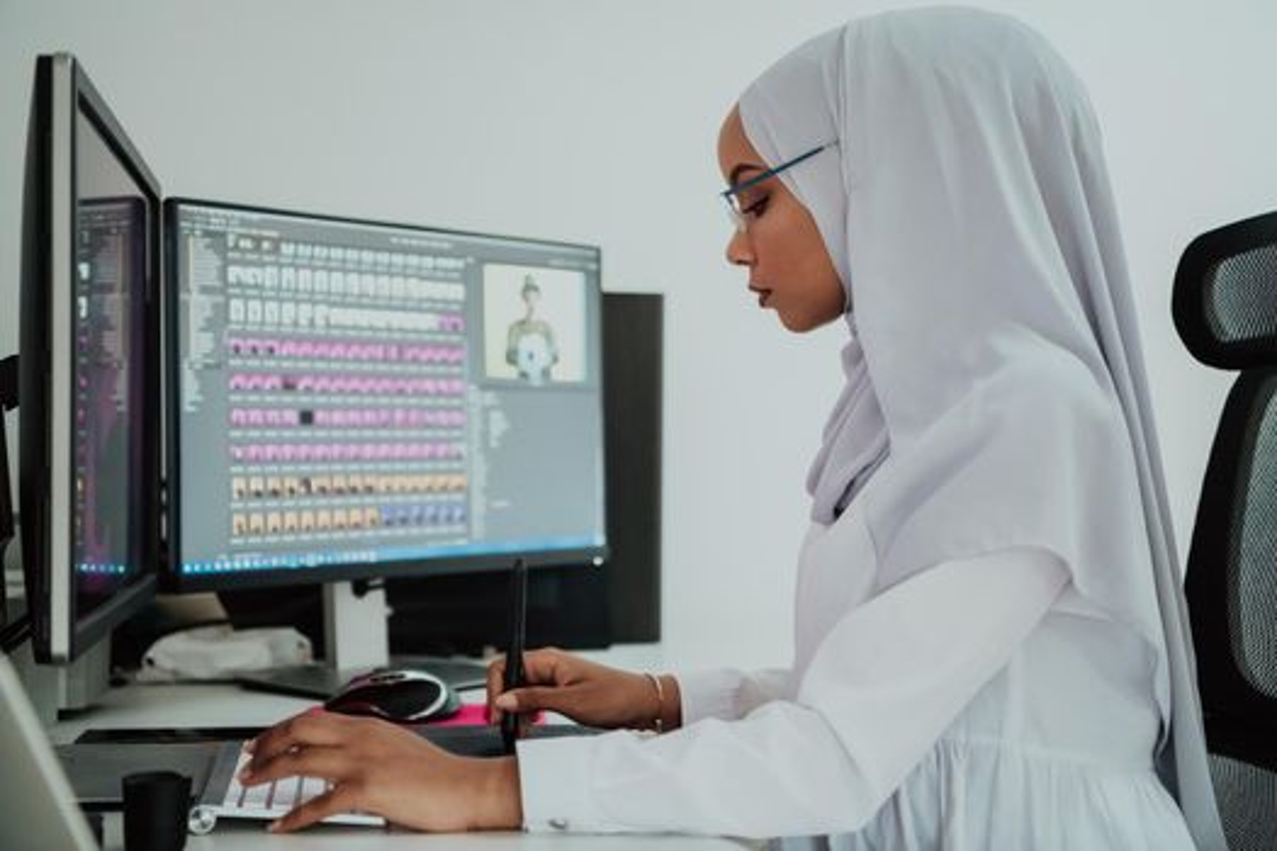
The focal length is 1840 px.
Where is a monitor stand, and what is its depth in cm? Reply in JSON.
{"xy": [356, 647], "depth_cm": 180.8}
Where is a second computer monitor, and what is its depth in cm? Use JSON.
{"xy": [375, 399], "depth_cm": 175.9}
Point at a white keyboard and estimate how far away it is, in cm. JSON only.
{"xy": [268, 798], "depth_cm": 127.1}
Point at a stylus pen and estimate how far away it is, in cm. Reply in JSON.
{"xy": [514, 647], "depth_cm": 146.8}
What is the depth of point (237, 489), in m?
1.670
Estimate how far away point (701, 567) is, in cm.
218.3
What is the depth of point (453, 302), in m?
1.811
